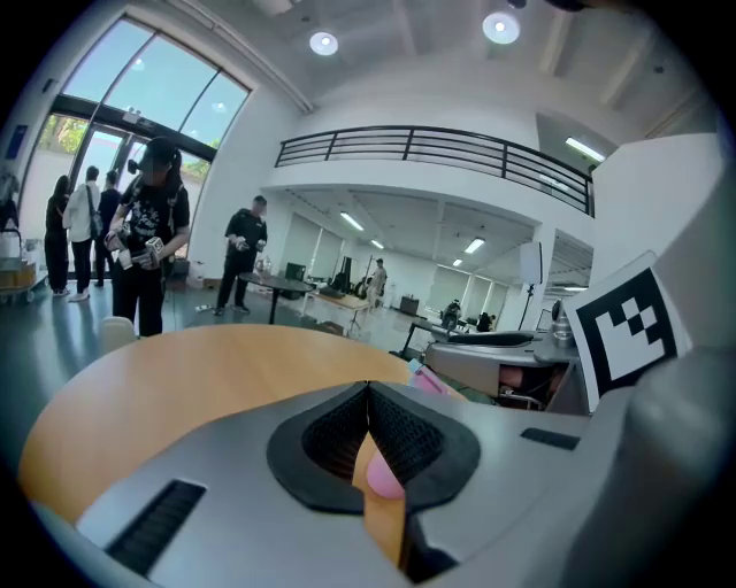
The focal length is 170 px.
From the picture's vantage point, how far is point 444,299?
474.8 centimetres

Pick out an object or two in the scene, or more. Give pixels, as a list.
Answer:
- bottle (432, 383)

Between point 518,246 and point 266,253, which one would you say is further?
point 266,253

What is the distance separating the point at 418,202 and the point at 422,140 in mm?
931

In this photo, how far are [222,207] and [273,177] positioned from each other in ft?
3.629

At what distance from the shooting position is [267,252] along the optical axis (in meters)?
3.574

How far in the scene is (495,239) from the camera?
2.673 m

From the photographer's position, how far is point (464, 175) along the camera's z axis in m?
1.657

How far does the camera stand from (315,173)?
2.377m

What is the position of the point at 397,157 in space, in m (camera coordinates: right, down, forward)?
(0.431, -1.979, 2.060)

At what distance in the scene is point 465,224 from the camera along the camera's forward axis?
2.633 metres

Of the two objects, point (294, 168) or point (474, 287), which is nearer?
point (294, 168)

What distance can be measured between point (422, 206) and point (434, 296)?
9.657 feet

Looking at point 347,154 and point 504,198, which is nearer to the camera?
point 504,198

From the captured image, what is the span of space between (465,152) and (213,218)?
13.328ft

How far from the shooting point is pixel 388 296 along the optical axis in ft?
16.631

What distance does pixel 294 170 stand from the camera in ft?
8.288

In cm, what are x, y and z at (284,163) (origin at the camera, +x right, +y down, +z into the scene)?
(-164.5, -267.0, 277.3)
